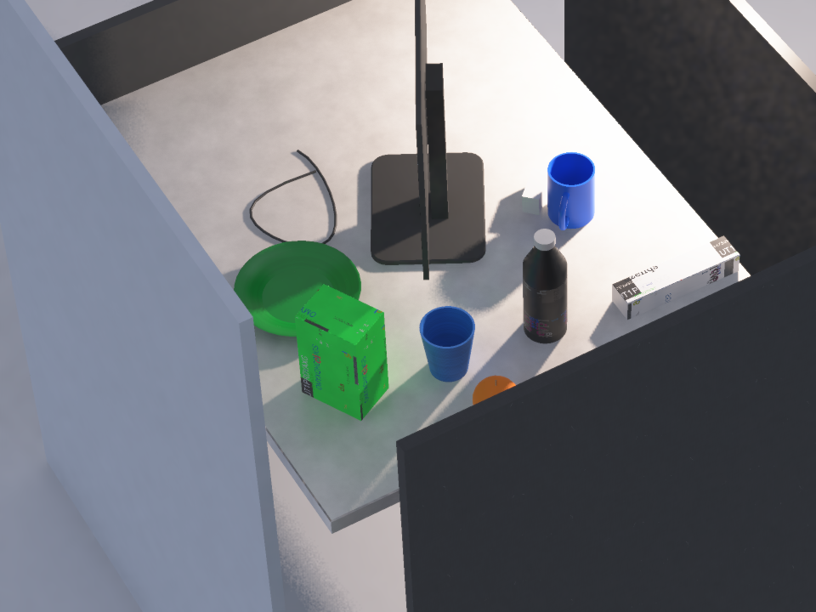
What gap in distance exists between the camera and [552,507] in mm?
4214

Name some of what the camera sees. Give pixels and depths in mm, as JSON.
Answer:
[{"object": "box", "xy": [342, 352], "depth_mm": 4459}]

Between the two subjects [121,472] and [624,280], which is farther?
[121,472]

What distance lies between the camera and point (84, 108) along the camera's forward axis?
14.075 ft

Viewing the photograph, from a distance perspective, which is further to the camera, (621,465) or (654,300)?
(654,300)

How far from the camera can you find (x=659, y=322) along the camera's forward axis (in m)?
4.08

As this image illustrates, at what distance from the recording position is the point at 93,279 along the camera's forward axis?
4654 millimetres

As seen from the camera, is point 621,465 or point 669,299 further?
point 669,299

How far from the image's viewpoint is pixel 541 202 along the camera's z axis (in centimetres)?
480.1

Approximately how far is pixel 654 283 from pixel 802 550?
0.44m

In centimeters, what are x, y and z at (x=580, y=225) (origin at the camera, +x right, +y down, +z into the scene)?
(25.5, -11.9, 477.7)

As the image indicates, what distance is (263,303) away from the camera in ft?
15.42

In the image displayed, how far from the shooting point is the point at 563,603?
4387mm

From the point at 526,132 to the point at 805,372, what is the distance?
2.568ft

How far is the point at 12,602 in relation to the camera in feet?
17.51

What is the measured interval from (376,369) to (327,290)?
0.13m

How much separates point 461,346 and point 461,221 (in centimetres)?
31.6

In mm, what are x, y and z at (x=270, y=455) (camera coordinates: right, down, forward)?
(-235, 256, 5522)
